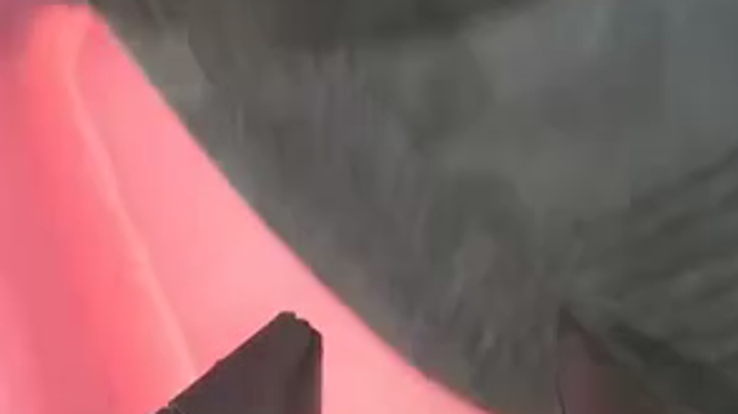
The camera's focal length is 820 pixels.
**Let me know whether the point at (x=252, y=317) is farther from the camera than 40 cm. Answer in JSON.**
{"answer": false}

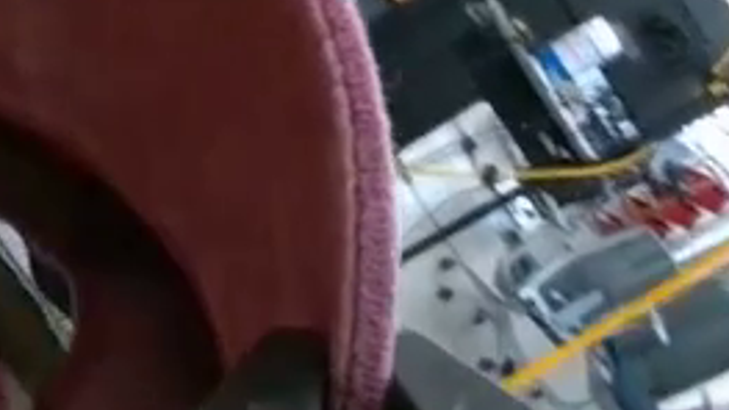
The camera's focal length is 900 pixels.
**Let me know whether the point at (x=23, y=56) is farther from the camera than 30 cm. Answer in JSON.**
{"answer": false}

